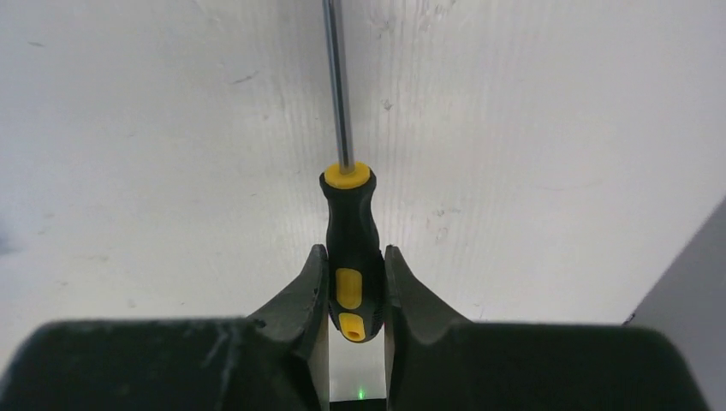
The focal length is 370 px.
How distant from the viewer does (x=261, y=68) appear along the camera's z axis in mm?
164

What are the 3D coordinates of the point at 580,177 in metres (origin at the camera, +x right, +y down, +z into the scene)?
(0.129, -0.019, 0.219)

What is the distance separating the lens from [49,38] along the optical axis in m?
0.150

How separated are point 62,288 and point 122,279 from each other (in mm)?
42

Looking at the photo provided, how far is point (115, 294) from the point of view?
0.833 ft

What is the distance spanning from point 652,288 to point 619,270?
0.053m

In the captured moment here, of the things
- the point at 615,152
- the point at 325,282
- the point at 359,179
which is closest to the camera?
the point at 325,282

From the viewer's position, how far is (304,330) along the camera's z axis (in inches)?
2.67

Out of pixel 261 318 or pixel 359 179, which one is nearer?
pixel 261 318

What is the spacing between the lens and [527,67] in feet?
0.568

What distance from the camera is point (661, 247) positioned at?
27.1cm

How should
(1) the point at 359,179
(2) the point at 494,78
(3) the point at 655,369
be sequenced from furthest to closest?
(2) the point at 494,78, (1) the point at 359,179, (3) the point at 655,369

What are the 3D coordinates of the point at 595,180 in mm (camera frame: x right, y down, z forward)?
(140, -17, 221)

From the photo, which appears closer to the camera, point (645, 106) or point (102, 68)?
point (102, 68)

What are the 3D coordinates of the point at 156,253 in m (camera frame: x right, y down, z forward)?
(-0.131, 0.028, 0.233)

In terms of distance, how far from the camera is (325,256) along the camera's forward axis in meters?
0.130

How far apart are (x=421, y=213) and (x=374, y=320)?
9.9 centimetres

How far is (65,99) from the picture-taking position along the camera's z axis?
0.546ft

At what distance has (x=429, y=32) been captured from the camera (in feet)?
0.525

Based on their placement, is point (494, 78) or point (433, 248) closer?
point (494, 78)

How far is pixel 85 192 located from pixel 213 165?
0.242ft

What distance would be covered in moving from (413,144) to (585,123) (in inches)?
3.65

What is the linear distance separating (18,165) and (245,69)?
0.131m
